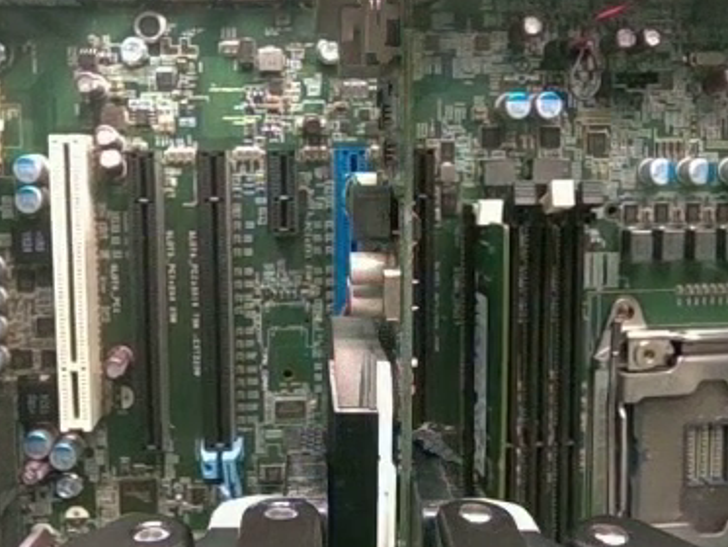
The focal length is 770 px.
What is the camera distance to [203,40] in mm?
223

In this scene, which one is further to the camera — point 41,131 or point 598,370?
point 598,370

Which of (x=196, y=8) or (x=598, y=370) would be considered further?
(x=598, y=370)

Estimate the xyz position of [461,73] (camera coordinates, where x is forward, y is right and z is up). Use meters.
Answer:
(0.233, 0.030, 0.061)

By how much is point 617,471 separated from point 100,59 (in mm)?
206

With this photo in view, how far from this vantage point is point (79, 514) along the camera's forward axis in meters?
0.239

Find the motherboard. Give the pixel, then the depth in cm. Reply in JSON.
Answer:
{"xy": [274, 325], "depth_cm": 23.8}

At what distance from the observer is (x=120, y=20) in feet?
0.721

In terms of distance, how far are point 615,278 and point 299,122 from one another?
0.111m

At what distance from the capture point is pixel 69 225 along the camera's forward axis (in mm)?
216

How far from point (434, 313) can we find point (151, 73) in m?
0.112

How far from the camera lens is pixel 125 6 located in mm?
219

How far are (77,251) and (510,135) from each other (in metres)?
0.134

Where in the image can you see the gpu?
(358,469)

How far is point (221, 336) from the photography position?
9.20 inches

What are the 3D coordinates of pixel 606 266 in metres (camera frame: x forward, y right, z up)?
(0.246, 0.076, 0.002)

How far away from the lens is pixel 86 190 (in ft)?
0.710

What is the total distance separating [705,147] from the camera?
0.801 feet
